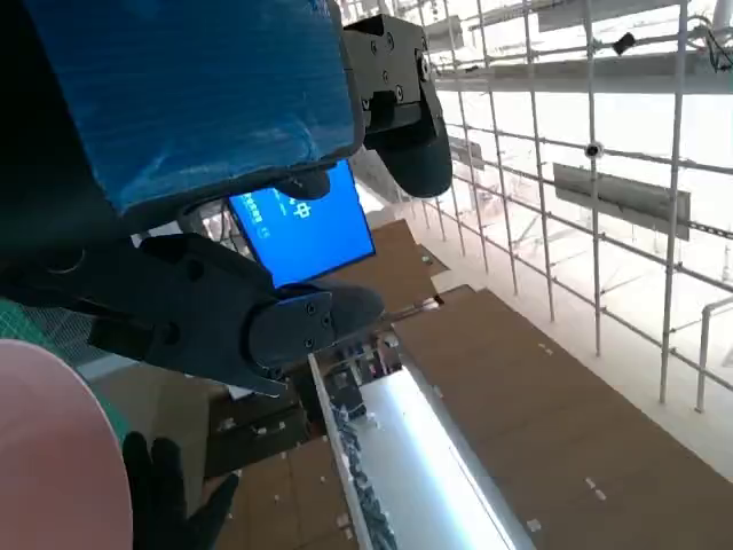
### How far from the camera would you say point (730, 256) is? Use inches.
Around 106 in.

